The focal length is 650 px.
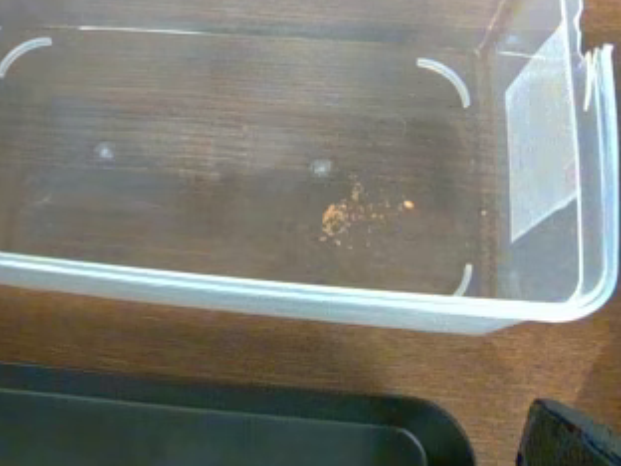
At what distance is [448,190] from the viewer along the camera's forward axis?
34.7 cm

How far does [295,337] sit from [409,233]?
0.078 meters

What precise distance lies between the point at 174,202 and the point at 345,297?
142 millimetres

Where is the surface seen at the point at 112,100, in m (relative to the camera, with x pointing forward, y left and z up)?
(0.355, 0.113, 0.076)

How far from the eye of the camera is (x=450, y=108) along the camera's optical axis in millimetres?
364

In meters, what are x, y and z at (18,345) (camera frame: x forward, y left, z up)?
(0.308, 0.146, -0.057)

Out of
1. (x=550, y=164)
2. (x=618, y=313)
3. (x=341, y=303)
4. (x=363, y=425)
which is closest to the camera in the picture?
(x=341, y=303)

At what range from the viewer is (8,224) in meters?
0.328

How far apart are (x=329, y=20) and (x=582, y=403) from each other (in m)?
0.232

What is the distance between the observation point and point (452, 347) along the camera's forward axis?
1.053 ft

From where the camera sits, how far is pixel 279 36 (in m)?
0.371

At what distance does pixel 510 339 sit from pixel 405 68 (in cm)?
15.5

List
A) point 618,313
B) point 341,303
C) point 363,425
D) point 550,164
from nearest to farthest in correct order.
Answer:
point 341,303, point 550,164, point 363,425, point 618,313

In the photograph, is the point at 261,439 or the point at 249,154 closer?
the point at 261,439

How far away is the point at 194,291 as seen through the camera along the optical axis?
0.795 feet

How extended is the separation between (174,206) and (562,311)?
7.56 inches

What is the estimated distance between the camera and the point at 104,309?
317 millimetres

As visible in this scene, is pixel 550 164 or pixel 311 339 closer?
pixel 550 164

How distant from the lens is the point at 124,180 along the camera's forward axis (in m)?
0.340

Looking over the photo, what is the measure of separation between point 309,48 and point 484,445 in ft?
0.737

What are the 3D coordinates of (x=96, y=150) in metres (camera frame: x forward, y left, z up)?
(0.344, 0.119, 0.046)

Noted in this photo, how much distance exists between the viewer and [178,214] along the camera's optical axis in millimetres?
335

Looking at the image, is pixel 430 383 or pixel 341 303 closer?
pixel 341 303
